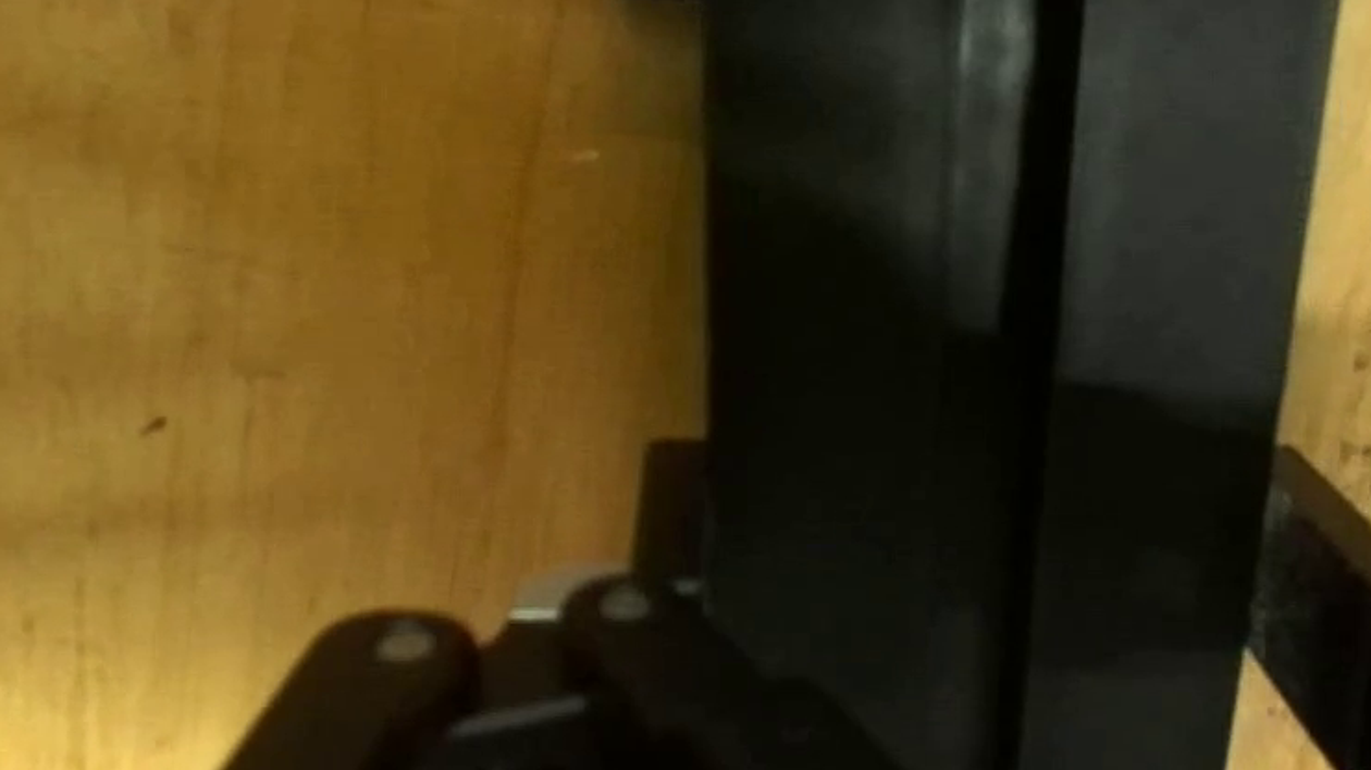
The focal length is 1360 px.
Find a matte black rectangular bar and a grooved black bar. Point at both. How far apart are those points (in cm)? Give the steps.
Matte black rectangular bar: at (1207, 32), depth ≈ 12.8 cm
Grooved black bar: at (870, 10), depth ≈ 12.6 cm
Gap across the image ≈ 3.2 cm
Depth gap = 12.8 - 12.6 = 0.2 cm
Total distance = √(gap across the image² + depth gap²) = √(3.2² + 0.2²) = 3.2 cm
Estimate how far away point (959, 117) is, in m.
0.13
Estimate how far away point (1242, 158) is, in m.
0.13
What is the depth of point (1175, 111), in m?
0.13
